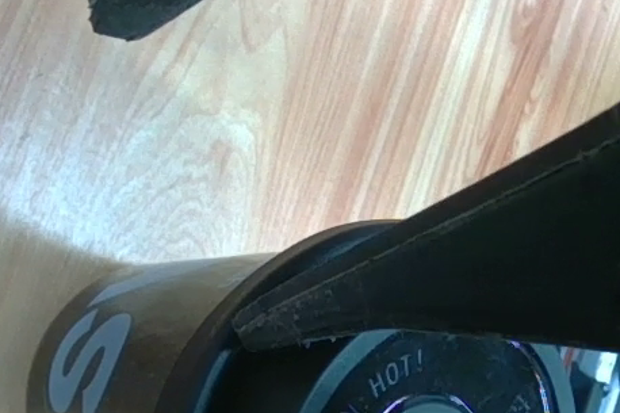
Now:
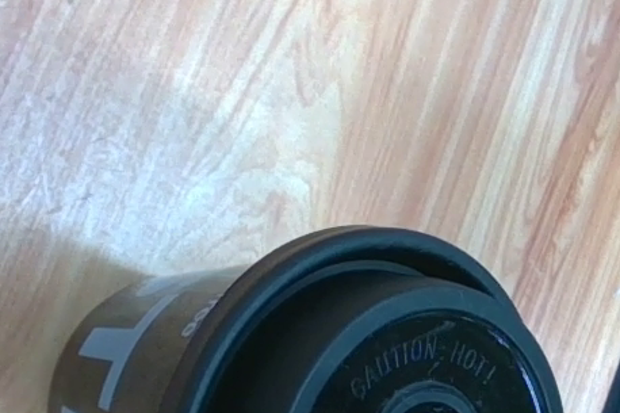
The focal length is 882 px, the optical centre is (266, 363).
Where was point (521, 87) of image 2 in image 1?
[461, 45]
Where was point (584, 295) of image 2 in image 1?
hidden
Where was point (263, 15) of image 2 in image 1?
out of view
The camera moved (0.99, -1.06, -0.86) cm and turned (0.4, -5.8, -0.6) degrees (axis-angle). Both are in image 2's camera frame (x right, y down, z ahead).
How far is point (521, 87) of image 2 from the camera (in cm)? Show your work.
Same point in image 1: (461, 45)
Lens distortion: small
Corrected for the turn = (461, 45) rotated by (-0.4, 5.8, 0.6) degrees = (560, 46)
Shift in y = 46 - 87 = -41 px
Pixels from centre = 46 - 363 = -317 px
Depth = (focal length * move down - pixels from centre * move ahead) / shift = (882 * (-1.06) - (-317) * (-0.86)) / (-41) = (-934.92 - 272.62) / (-41) = -1207.54 / (-41) = 29.5 cm
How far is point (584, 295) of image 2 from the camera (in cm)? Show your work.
Same point in image 1: hidden, so can't triangulate
Depth: about 32.8 cm
